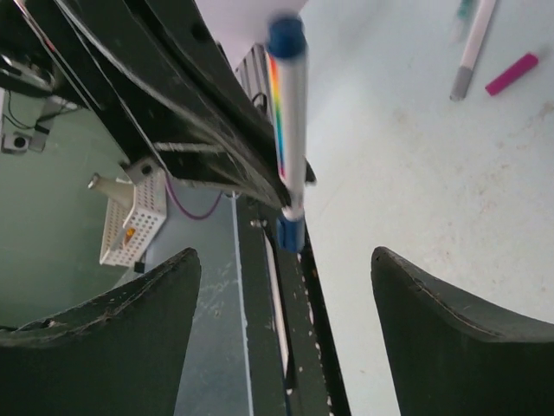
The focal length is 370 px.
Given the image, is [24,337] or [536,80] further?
[536,80]

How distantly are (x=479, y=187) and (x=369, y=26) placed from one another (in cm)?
30.5

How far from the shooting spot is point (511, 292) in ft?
0.859

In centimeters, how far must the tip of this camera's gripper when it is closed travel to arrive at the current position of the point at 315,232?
30.9

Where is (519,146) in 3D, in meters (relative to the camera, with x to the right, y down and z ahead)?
(0.193, -0.049, 0.289)

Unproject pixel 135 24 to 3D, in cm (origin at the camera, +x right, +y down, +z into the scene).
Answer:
(-5.9, -7.6, 15.5)

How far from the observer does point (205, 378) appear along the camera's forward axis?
0.536 meters

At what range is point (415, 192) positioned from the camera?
35.6 cm

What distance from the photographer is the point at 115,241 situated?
2.904 feet

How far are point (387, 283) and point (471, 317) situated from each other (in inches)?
1.90

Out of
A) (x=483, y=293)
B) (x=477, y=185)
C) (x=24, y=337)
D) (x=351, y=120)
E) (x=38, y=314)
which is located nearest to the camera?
(x=24, y=337)

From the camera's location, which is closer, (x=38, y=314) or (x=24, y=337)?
(x=24, y=337)

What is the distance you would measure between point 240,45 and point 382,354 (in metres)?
0.703

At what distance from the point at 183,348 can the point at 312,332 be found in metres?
0.299

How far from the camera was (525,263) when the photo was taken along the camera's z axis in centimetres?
26.0

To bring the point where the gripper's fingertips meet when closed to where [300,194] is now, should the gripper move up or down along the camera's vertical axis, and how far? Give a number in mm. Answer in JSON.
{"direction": "up", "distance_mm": 24}

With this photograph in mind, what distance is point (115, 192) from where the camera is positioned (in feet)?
2.956

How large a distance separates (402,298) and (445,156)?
0.275 meters

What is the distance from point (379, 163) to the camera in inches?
15.98

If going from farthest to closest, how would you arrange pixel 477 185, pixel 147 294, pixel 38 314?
pixel 38 314, pixel 477 185, pixel 147 294

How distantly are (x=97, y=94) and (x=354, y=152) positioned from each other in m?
0.323

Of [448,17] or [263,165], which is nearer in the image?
[263,165]

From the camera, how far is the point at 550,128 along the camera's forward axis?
27.5 cm

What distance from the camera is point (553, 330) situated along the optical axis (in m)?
0.065

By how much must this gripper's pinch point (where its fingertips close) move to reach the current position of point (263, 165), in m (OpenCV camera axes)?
(-0.008, -0.035, 0.002)

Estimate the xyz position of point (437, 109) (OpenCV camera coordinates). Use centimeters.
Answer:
(16.0, -9.8, 36.6)

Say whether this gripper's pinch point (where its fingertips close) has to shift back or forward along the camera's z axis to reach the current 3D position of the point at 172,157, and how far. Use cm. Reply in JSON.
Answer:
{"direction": "forward", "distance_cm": 4.5}
